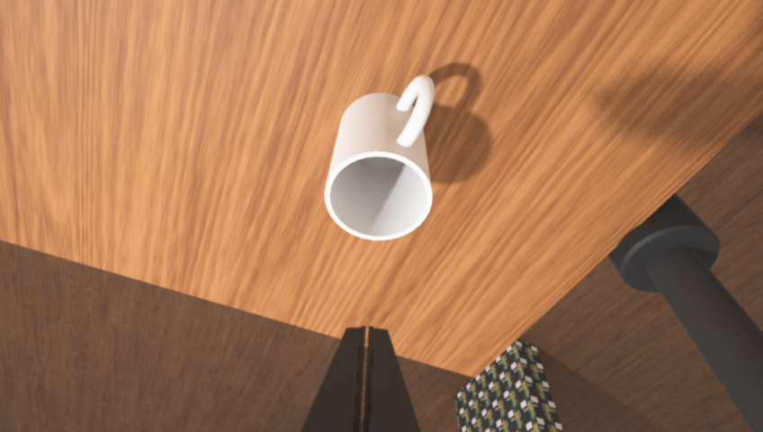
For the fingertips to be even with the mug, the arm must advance 231 mm.
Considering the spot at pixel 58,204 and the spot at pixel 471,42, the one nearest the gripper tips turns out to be the spot at pixel 471,42.
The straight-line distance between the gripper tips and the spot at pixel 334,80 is 258 mm.
